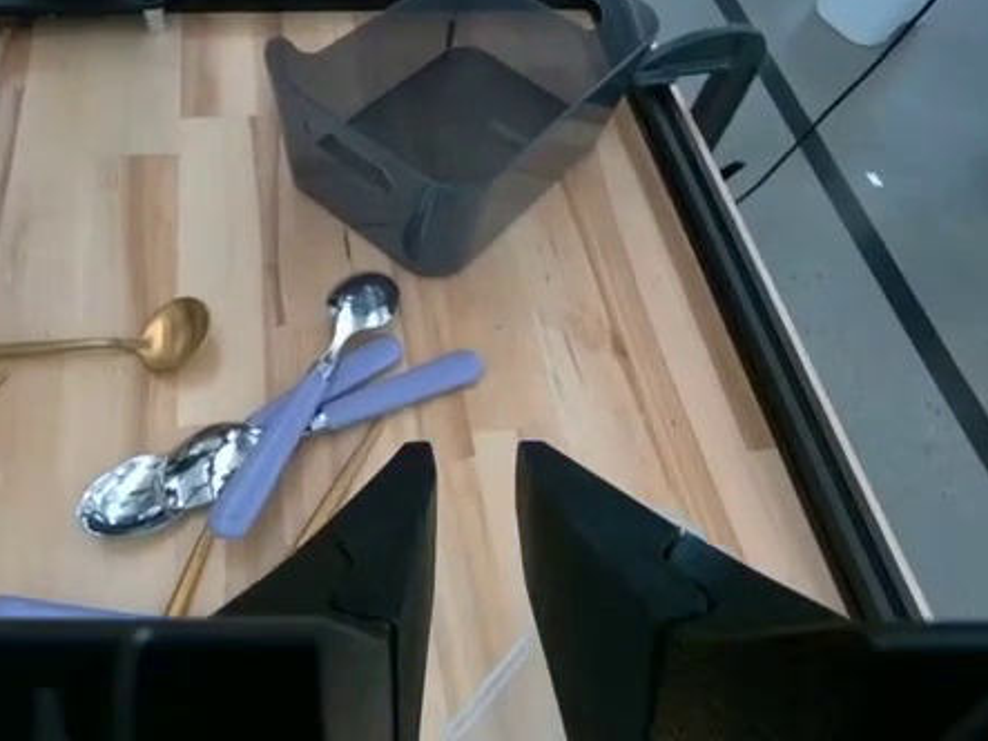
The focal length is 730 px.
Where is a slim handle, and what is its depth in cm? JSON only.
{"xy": [239, 505], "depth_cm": 29.9}
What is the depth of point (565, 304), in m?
0.399
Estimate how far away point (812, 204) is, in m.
1.601
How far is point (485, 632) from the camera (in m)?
0.306
